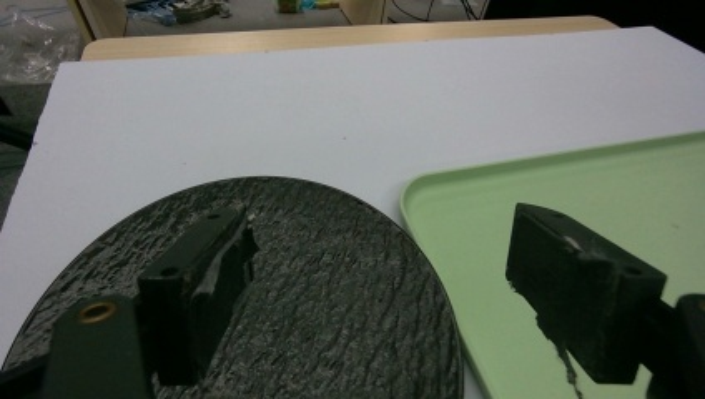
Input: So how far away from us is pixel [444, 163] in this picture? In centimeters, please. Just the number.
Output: 30.9
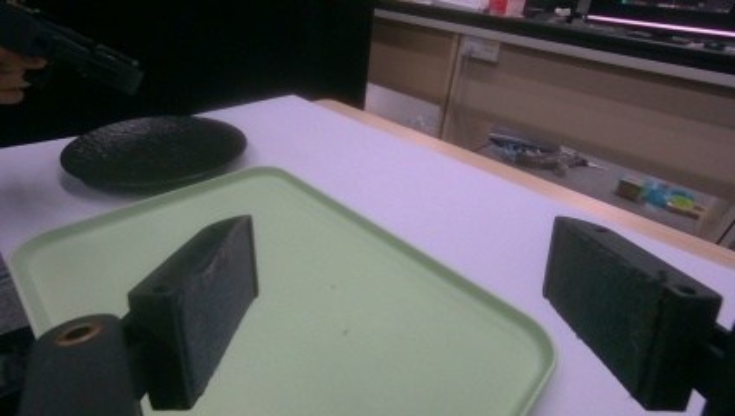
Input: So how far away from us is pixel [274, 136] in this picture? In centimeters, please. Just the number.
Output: 59.3
